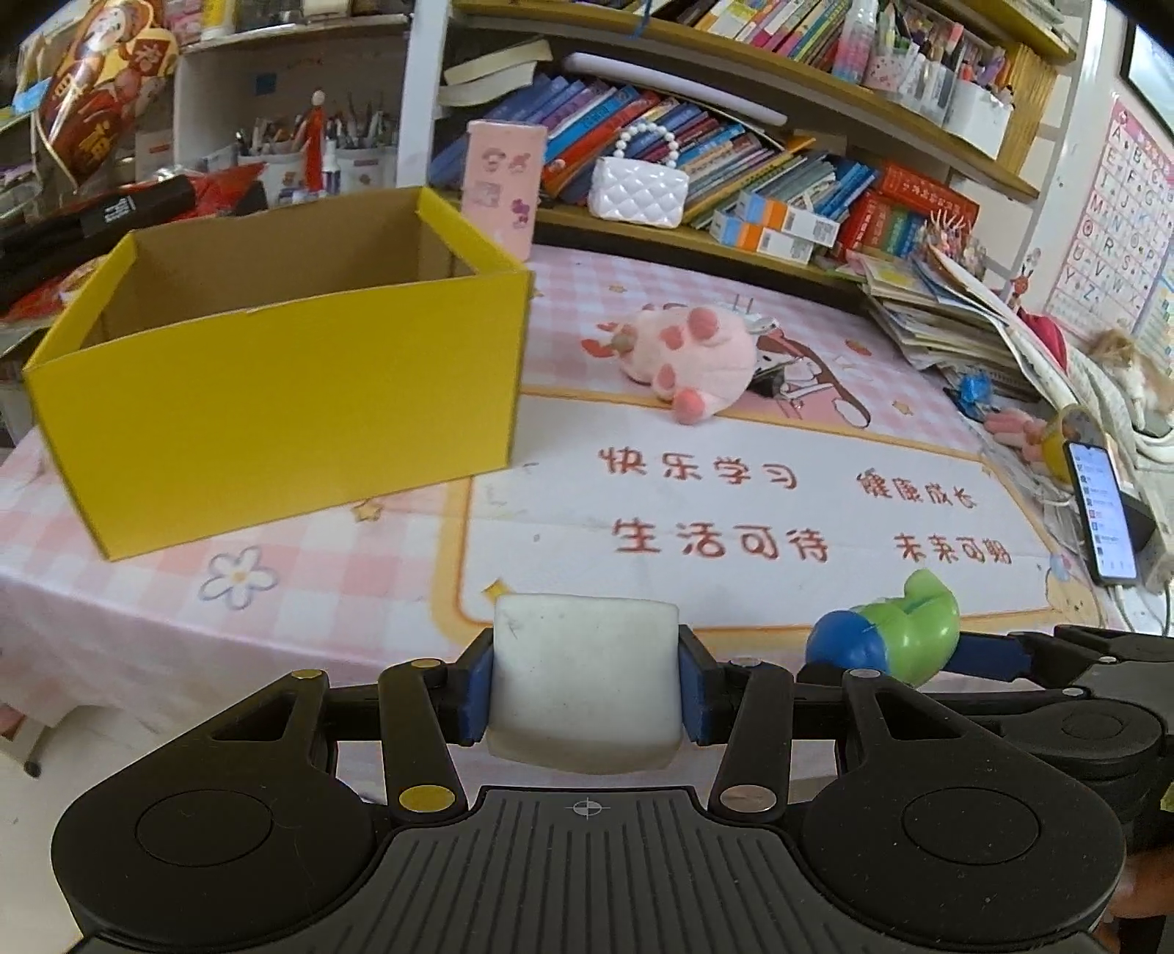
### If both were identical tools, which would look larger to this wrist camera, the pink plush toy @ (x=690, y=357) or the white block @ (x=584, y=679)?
The white block

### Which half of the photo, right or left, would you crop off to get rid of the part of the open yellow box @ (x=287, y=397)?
Left

